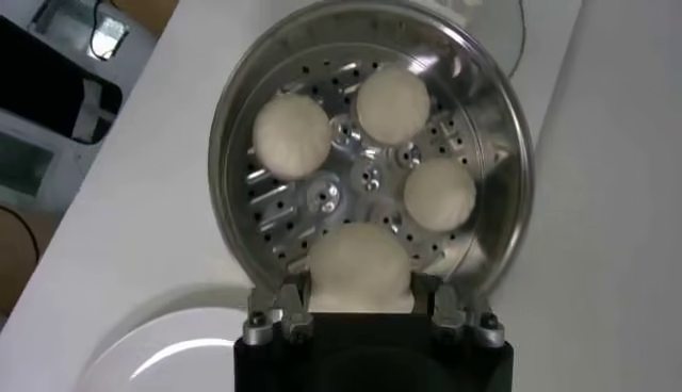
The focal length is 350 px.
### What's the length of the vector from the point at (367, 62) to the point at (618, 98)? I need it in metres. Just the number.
0.561

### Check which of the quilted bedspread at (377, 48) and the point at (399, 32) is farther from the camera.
no quilted bedspread in this image

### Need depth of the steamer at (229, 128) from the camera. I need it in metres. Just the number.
0.296

